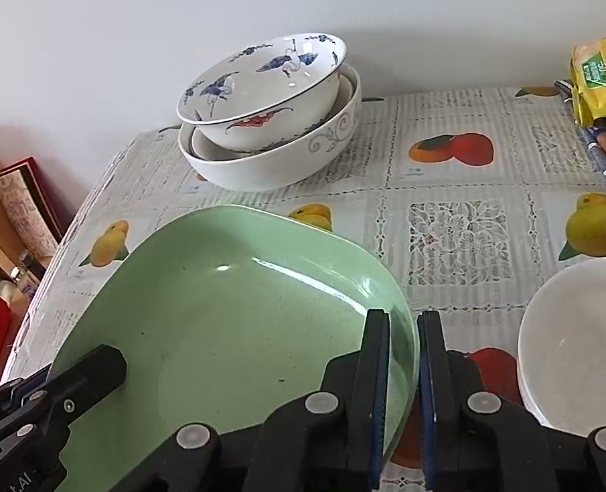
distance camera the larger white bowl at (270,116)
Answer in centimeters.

around 33 cm

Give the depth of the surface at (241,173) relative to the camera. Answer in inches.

around 14 in

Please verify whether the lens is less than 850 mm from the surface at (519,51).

yes

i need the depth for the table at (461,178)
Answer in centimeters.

around 35 cm

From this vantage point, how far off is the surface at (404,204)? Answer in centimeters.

around 34 cm

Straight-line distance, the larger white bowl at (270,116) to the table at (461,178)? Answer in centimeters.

around 18 cm

